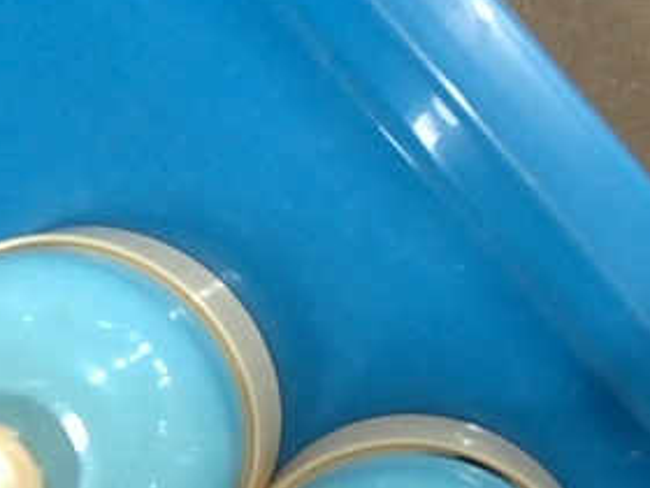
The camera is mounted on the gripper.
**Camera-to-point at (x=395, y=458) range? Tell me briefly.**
I'd say 0.139 metres.

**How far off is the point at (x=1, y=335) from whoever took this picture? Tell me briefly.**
Estimated at 0.142 metres.

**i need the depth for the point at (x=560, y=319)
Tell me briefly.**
0.156 metres.

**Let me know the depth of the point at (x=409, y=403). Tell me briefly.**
0.163 metres, roughly.

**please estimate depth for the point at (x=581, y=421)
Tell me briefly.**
Somewhere near 0.156 metres.

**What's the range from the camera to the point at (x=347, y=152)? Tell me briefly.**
I'd estimate 0.161 metres.

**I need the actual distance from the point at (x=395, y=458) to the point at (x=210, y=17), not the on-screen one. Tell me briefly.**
Roughly 0.081 metres.

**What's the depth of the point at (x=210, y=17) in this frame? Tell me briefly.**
Estimated at 0.163 metres.

